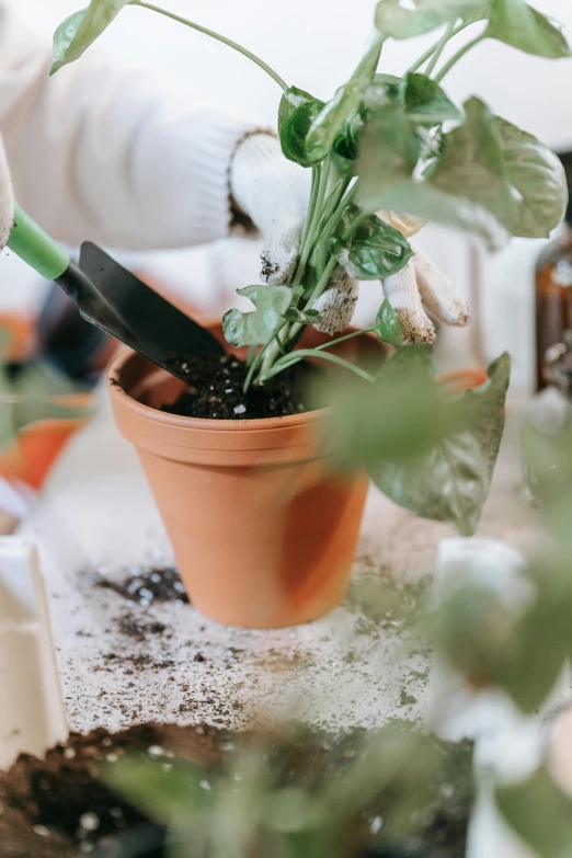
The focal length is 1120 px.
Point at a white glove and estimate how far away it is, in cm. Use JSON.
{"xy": [283, 232], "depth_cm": 65.0}
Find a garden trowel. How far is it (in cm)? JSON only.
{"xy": [113, 297], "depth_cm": 72.7}
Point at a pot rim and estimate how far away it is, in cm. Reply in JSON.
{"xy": [199, 421], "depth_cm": 64.5}
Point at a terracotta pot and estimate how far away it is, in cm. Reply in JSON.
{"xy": [244, 500], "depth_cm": 67.1}
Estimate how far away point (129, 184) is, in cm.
90.4
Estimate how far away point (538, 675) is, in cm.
38.4
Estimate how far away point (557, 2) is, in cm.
93.2
